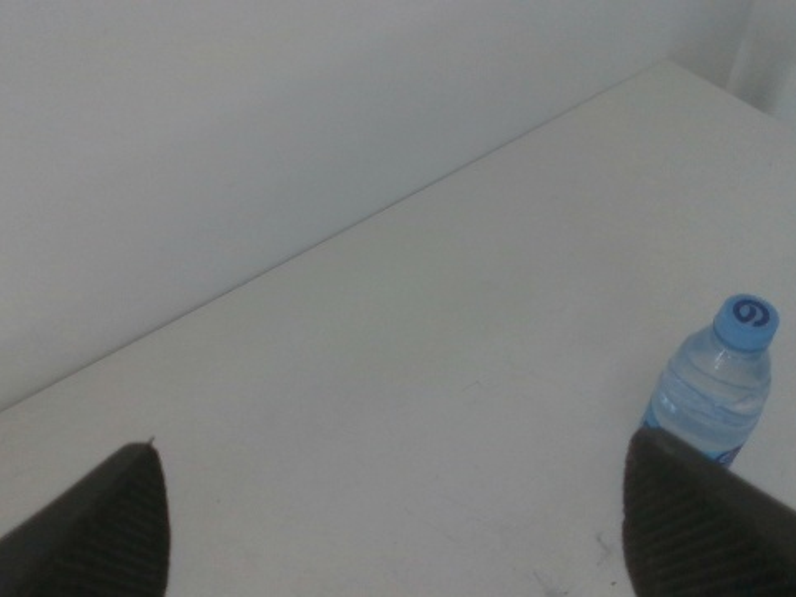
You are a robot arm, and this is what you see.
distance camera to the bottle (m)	0.456
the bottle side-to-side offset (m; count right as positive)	0.202
